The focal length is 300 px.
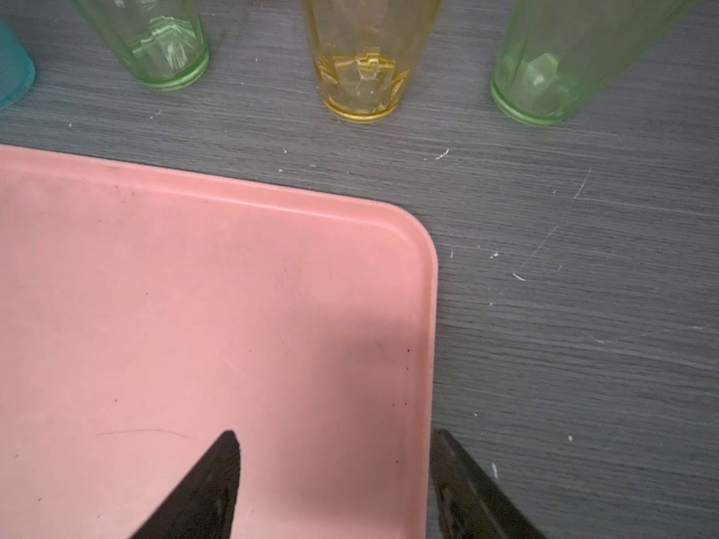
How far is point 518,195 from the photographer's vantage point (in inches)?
7.84

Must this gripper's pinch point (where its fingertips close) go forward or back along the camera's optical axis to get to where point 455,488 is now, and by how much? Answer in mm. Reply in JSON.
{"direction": "back", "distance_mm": 19}

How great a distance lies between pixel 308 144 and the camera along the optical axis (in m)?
0.202

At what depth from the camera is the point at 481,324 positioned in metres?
0.171

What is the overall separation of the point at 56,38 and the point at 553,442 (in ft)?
1.381

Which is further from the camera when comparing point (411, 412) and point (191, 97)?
point (191, 97)

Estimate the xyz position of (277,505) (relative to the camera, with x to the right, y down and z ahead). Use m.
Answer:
(-0.038, 0.102, 0.136)

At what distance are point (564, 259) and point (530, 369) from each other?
0.219 ft

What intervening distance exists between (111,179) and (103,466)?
155 millimetres

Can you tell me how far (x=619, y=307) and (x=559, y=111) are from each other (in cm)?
12.1

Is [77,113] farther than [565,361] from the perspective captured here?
Yes

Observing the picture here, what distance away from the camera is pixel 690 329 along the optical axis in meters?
0.179

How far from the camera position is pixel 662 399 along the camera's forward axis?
0.166 meters

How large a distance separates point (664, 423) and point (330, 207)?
0.667ft

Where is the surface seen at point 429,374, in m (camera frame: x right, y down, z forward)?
(0.034, 0.048, 0.150)

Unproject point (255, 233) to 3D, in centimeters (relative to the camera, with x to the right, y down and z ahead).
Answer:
(-6.3, -2.0, 17.8)

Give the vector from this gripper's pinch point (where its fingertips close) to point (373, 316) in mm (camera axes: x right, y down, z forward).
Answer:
(15, -26, 73)

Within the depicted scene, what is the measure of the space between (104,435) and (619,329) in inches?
10.78

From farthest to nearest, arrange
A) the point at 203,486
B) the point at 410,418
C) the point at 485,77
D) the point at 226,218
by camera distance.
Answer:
the point at 485,77, the point at 226,218, the point at 410,418, the point at 203,486

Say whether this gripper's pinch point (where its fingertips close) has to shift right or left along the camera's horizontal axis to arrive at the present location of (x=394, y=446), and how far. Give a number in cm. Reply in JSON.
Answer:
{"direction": "right", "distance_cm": 2.4}

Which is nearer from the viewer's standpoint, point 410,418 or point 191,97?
point 410,418

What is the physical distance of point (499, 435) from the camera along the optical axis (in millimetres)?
154

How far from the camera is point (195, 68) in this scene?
21.0 cm

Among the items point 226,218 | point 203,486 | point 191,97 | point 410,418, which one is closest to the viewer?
point 203,486

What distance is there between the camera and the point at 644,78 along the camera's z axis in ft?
0.780

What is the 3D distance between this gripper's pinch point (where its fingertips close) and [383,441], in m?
0.064

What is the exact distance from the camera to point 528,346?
6.66 inches
